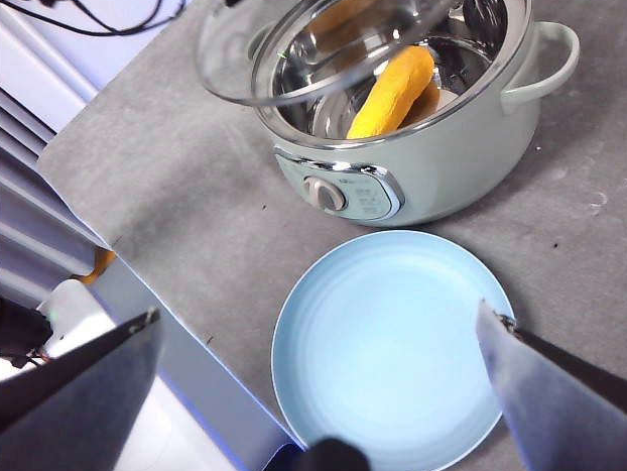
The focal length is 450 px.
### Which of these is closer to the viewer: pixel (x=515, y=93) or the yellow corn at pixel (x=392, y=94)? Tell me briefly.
Pixel (x=515, y=93) sits closer.

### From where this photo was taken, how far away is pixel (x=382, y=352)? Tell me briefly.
Looks like 14.9 inches.

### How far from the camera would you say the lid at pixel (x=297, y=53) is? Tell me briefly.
Around 18.0 inches.

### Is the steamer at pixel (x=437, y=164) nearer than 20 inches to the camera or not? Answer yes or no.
yes

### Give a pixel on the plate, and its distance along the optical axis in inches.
(x=392, y=346), 14.9 inches

